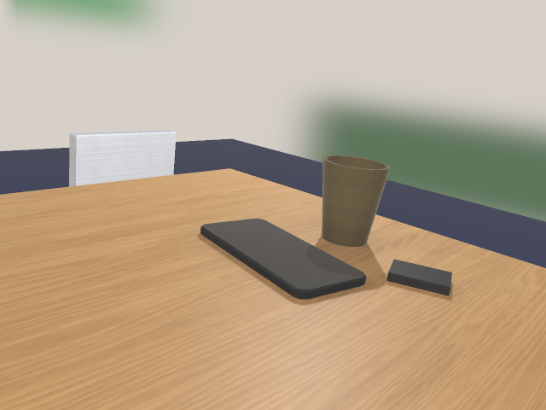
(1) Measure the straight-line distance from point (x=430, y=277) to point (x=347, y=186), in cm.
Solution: 11.1 centimeters.
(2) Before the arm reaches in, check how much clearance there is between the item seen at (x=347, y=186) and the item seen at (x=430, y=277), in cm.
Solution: 4.9 centimeters.
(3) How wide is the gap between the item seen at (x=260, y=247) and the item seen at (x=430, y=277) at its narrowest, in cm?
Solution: 2.1 centimeters.
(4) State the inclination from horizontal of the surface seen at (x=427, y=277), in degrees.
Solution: 1°.
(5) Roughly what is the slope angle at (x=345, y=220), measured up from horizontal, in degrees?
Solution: 83°.
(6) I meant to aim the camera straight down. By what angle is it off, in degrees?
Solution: 74°.
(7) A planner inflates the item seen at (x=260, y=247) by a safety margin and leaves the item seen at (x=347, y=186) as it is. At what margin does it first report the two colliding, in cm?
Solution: 3.6 centimeters.
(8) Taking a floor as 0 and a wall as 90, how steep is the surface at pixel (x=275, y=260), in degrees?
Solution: 0°.
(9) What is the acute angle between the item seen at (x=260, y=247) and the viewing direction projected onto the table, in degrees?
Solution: 39°.
